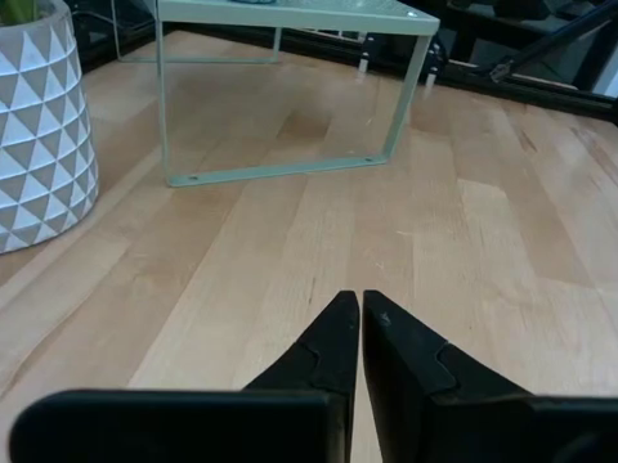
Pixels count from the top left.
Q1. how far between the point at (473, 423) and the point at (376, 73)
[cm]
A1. It's about 66.7 cm.

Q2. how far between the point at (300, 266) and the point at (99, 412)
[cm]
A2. It's about 24.7 cm.

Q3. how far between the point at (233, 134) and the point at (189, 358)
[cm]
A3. It's about 26.2 cm.

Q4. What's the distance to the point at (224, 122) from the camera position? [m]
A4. 0.439 m or so.

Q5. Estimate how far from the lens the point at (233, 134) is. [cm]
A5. 42.1 cm or so.

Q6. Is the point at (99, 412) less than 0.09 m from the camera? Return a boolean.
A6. True

